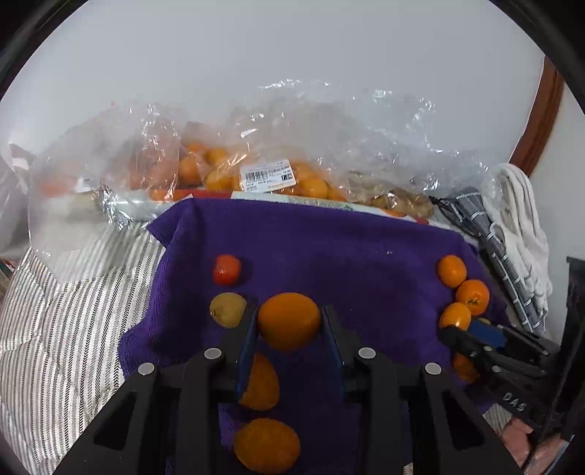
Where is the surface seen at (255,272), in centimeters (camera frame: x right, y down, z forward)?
(-2.7, 1.6, 17.5)

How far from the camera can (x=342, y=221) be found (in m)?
0.206

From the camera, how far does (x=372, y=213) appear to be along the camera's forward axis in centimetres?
21.5

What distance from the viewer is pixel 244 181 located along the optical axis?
233 mm

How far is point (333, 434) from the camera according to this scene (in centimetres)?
10.3

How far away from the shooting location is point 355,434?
104 millimetres

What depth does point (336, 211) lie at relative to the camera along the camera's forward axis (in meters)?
0.204

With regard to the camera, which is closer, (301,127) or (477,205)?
(301,127)

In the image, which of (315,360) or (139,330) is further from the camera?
(315,360)

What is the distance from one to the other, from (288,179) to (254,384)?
20.3 cm

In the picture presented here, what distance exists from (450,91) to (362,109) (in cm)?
20.4

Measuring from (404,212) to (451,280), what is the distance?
0.120 m

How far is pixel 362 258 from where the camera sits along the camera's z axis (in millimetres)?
212

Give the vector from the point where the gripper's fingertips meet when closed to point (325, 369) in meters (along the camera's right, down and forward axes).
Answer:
(0.024, 0.043, 0.004)

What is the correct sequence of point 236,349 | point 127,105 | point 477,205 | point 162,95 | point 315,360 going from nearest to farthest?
1. point 236,349
2. point 315,360
3. point 127,105
4. point 162,95
5. point 477,205

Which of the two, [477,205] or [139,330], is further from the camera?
[477,205]

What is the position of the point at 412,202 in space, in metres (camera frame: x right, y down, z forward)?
(0.184, -0.074, 0.295)

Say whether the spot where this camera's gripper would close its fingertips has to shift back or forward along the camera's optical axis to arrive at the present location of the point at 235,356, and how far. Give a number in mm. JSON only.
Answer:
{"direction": "back", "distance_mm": 55}

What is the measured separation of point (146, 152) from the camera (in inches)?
7.00

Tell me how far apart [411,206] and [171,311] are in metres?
0.322

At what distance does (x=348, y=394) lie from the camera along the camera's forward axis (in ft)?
0.208

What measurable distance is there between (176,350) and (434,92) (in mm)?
453

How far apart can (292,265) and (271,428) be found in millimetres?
129

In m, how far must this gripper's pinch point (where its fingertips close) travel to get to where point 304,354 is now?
0.036

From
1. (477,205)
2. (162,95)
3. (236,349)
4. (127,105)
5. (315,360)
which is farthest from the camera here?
(477,205)

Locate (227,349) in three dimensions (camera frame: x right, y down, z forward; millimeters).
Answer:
(-24, 38, 79)

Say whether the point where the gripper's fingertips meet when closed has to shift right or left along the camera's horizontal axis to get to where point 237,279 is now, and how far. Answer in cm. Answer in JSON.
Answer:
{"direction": "left", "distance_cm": 3.7}
